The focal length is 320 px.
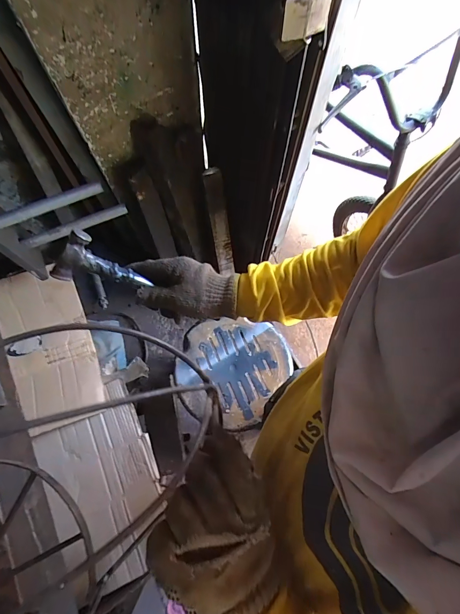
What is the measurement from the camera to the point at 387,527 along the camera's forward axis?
0.178 metres

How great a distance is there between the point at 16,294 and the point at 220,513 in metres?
0.876

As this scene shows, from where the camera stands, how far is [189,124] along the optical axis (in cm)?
88.5

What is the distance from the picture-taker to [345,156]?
1202mm

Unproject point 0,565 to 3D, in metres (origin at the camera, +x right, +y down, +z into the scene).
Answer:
(-0.213, 0.240, 0.298)

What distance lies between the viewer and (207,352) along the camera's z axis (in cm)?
90.0

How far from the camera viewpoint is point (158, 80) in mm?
745

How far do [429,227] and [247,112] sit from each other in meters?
0.661

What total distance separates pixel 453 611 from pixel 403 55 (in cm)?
88.5

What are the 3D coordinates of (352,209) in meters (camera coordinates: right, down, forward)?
(0.450, -0.358, 1.180)

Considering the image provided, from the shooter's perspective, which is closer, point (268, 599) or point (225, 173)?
point (268, 599)

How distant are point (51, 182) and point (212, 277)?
763 mm

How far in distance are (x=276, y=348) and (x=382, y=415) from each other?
0.698 metres

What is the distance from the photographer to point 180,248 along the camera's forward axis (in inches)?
43.21

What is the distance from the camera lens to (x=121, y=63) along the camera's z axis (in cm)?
66.9

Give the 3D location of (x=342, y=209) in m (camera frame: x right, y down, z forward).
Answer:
(0.422, -0.366, 1.202)

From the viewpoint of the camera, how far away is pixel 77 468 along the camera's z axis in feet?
2.554

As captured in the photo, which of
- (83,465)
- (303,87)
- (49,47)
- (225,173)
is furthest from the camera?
(225,173)

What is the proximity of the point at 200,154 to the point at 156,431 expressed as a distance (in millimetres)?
800

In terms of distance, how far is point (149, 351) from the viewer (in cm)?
131.9

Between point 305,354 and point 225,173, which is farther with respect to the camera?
point 305,354

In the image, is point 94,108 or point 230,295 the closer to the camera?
point 230,295

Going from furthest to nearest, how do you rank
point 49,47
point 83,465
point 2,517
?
point 83,465 > point 49,47 > point 2,517
